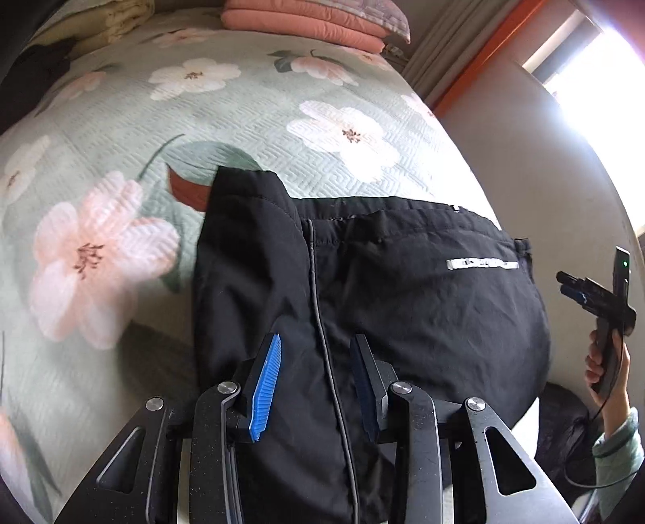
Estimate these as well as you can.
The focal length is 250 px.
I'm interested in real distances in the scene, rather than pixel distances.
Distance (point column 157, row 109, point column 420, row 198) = 48.7 centimeters
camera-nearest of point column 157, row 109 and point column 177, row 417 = Point column 177, row 417
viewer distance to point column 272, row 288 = 18.0 centimeters
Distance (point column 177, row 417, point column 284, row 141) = 37.6 centimeters
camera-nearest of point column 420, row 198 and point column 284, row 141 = Point column 284, row 141
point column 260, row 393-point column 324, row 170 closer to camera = Point column 260, row 393
